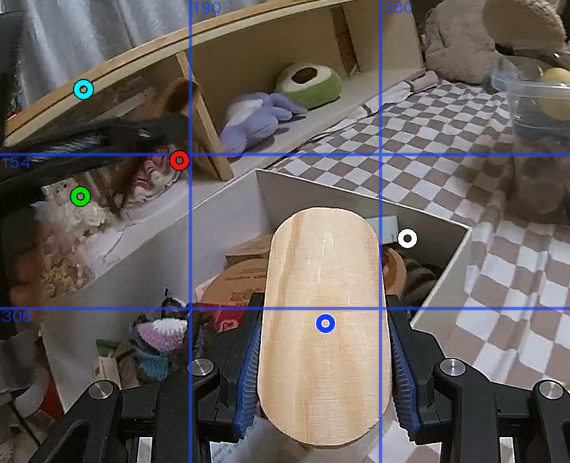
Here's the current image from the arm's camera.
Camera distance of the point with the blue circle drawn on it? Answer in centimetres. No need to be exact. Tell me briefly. The depth is 10 centimeters.
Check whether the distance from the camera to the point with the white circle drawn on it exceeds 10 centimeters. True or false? true
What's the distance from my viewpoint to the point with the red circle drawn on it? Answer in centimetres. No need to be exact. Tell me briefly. Roughly 63 centimeters from the viewpoint.
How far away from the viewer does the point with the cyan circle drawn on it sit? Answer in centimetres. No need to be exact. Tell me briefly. The point with the cyan circle drawn on it sits about 41 centimeters away.
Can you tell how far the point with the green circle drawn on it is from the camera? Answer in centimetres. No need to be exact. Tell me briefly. That's 54 centimeters.
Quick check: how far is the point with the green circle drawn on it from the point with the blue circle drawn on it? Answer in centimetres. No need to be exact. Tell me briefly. Around 60 centimeters, point to point.
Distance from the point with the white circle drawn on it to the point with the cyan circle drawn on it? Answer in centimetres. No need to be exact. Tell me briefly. The distance is about 48 centimeters.
